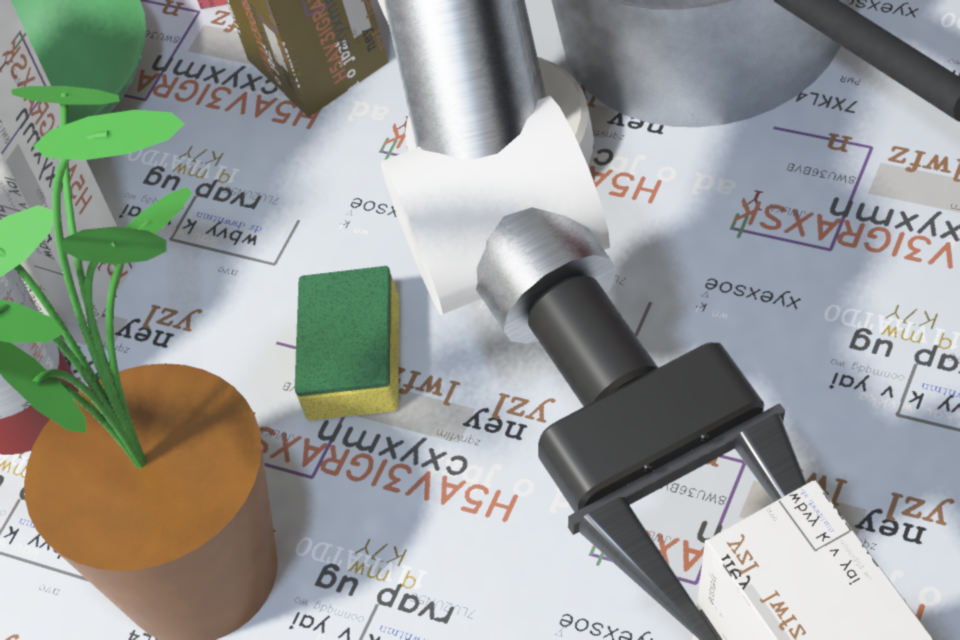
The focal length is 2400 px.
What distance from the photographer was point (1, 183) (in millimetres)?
1433

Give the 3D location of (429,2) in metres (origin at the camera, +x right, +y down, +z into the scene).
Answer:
(-0.027, -0.168, 1.268)

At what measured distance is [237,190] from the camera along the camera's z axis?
5.229 ft

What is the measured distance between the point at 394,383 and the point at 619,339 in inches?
9.89

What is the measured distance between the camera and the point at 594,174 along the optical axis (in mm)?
1550

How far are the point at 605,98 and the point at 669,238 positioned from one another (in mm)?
121

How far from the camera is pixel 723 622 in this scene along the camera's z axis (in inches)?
45.80

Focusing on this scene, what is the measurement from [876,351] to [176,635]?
0.446 metres

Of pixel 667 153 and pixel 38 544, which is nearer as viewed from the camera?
pixel 38 544

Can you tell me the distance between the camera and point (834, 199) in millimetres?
1505

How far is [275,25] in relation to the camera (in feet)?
5.084

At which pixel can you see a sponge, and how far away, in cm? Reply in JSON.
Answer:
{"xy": [347, 343], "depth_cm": 146.1}

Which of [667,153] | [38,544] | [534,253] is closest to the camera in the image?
[534,253]

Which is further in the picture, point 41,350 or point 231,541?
point 41,350

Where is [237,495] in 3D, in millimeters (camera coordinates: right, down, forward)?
(-132, 95, 1302)

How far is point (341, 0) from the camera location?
1571mm

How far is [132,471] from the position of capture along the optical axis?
1.323m

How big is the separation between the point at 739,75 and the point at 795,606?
1.647 ft
